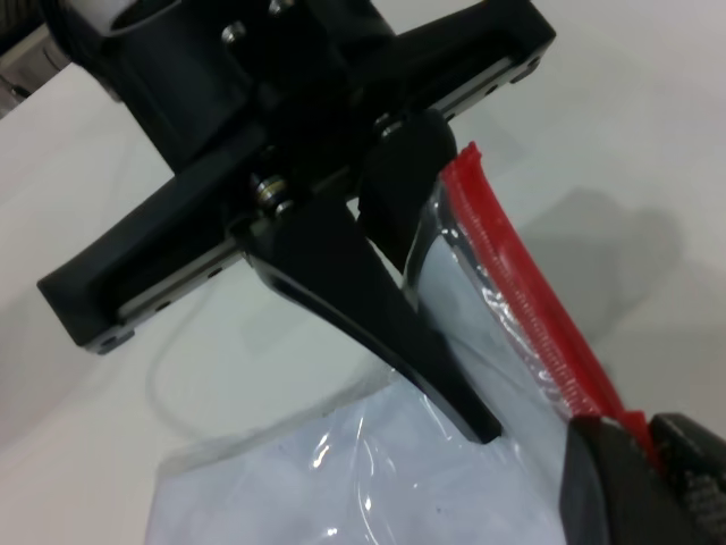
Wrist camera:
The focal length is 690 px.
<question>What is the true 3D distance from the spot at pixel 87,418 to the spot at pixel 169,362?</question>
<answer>1.5 inches</answer>
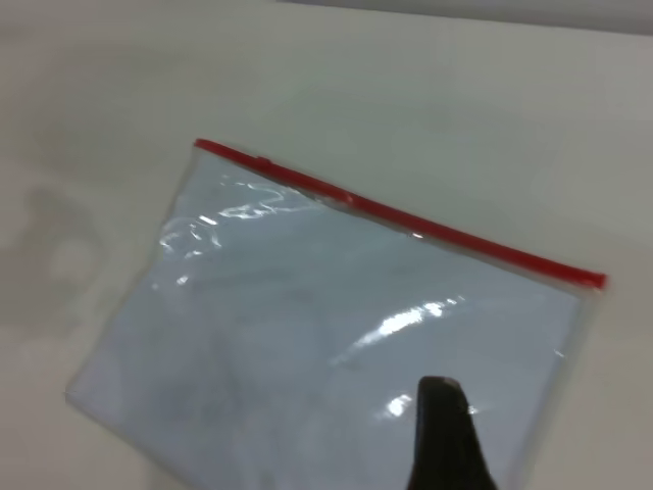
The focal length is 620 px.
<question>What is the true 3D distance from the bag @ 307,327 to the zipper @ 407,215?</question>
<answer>3.8 inches</answer>
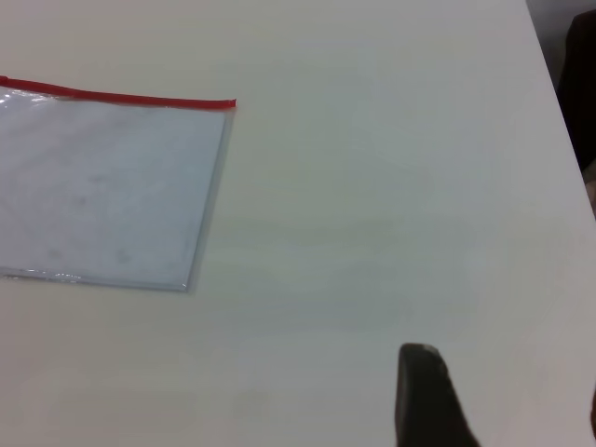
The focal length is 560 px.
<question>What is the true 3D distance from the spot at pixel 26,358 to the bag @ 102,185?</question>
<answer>6.7 inches</answer>
